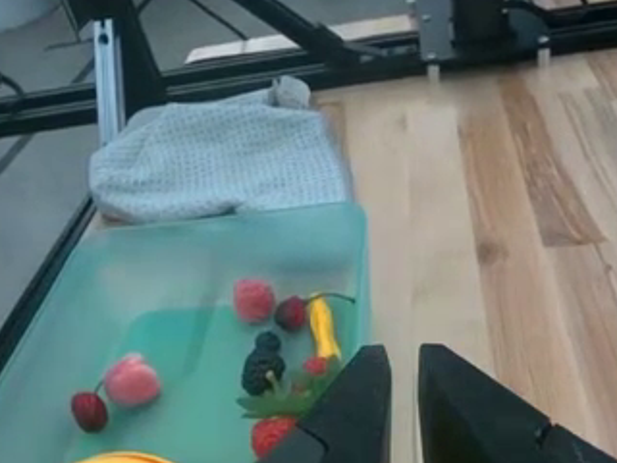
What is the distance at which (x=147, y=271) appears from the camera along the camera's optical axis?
1.398 feet

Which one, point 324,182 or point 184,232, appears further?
point 324,182

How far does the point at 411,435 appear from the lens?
31.9 centimetres

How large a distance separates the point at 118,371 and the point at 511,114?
1.280 feet

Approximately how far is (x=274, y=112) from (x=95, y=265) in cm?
23.8

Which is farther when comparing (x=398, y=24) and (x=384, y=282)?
(x=398, y=24)

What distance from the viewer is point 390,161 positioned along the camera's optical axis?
0.531 metres

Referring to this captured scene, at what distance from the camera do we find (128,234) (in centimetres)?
41.0

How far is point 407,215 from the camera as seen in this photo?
0.467 m

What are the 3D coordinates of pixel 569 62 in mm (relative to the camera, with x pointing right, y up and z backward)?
(256, 165, -605)

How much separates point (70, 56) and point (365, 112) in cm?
311.2

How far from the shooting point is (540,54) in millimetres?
608

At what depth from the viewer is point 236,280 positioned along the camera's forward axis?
426 mm

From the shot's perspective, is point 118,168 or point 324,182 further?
point 118,168

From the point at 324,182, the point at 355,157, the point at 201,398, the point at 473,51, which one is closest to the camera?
the point at 201,398

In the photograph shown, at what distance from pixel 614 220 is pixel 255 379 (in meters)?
0.262

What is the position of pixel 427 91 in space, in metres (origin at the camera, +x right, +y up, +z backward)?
(0.118, 0.138, -0.620)

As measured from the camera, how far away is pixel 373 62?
0.652m

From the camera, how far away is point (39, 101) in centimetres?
76.5

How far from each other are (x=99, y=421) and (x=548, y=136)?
401 mm

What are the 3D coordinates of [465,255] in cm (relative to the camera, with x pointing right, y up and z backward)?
(10.7, -1.6, -41.8)

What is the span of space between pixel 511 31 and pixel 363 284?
1.337 feet

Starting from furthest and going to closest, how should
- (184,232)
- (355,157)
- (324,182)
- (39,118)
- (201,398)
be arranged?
1. (39,118)
2. (355,157)
3. (324,182)
4. (184,232)
5. (201,398)
